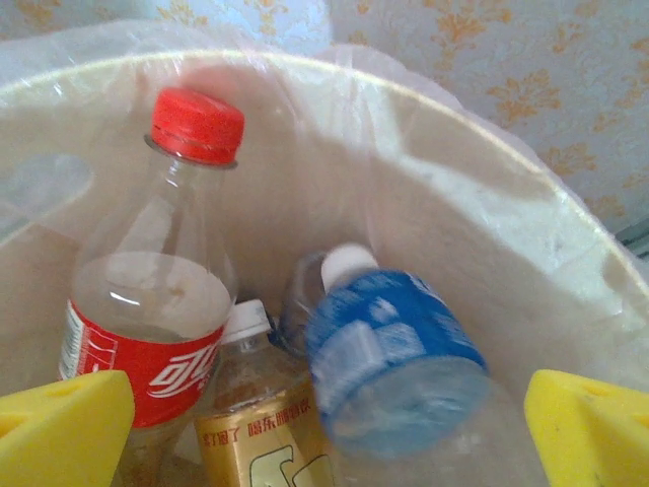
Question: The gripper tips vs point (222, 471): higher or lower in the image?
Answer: Higher

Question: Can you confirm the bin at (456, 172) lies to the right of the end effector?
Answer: Yes

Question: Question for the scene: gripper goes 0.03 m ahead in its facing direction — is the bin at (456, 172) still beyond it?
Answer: Yes

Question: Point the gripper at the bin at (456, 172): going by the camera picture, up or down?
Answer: up

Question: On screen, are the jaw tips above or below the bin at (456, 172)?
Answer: Below

